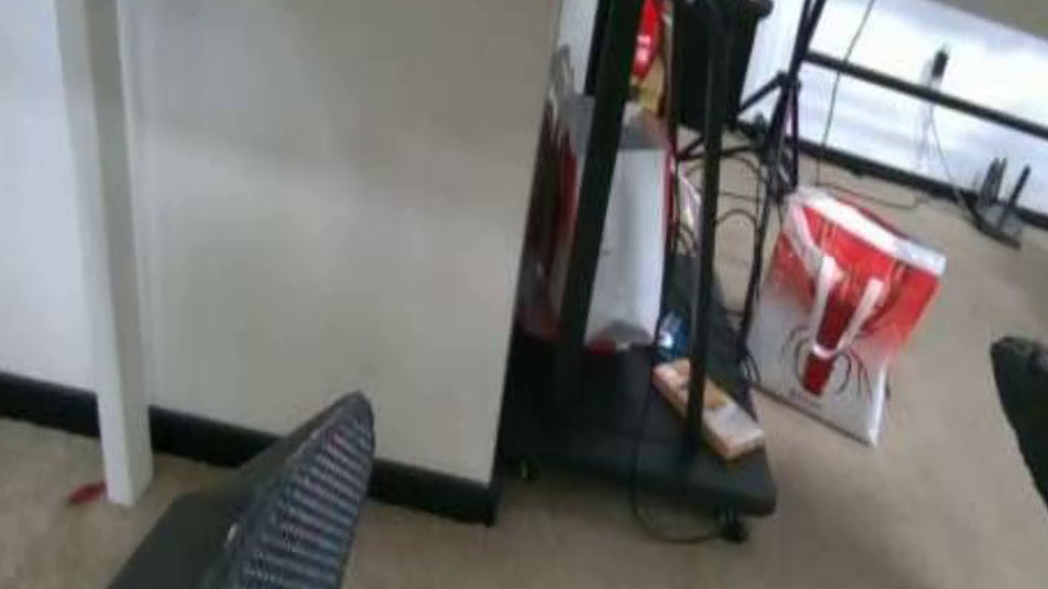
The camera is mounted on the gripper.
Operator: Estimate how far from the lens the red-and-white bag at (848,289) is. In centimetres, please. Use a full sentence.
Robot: The red-and-white bag at (848,289) sits 132.4 centimetres from the camera.
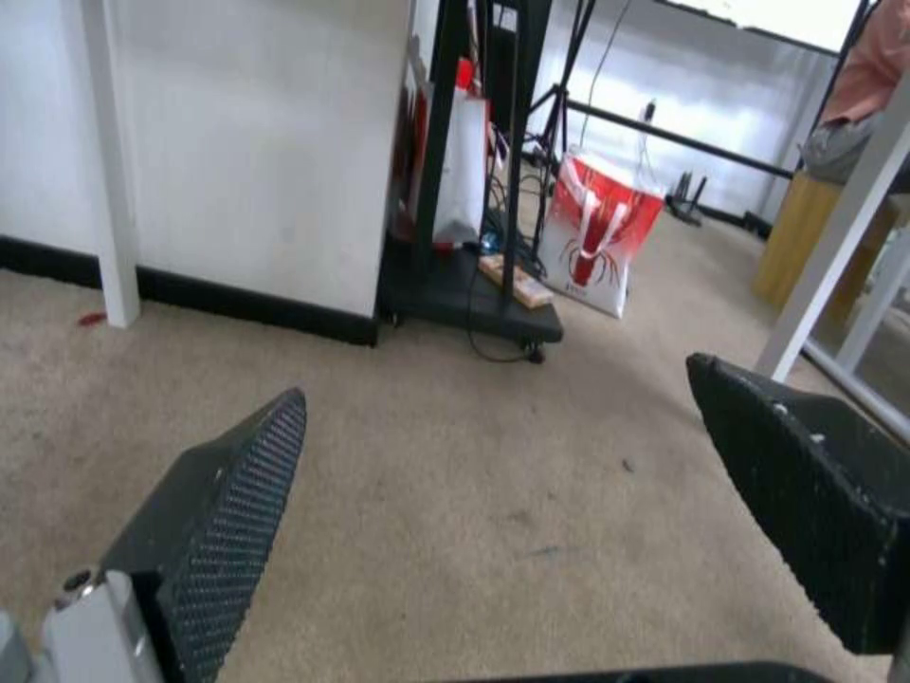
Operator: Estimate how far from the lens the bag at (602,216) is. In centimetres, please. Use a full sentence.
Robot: The bag at (602,216) sits 124.8 centimetres from the camera.
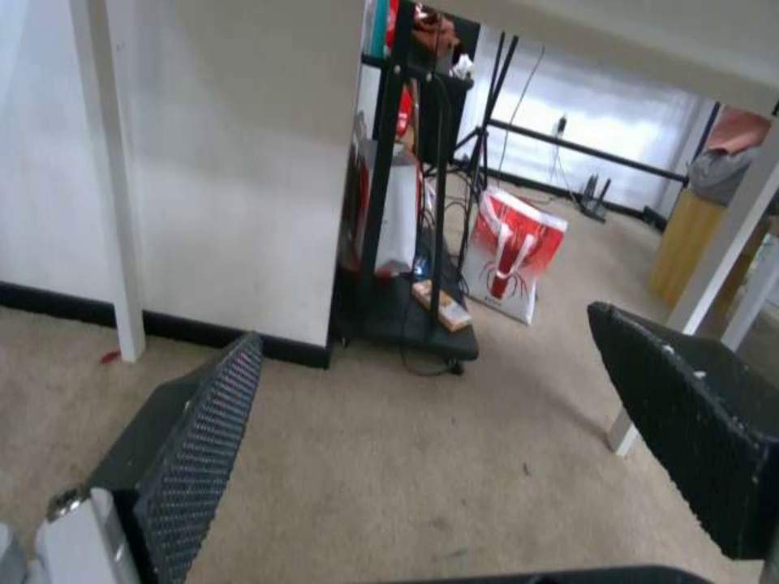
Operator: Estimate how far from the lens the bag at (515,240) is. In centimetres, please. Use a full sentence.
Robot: The bag at (515,240) sits 130.3 centimetres from the camera.
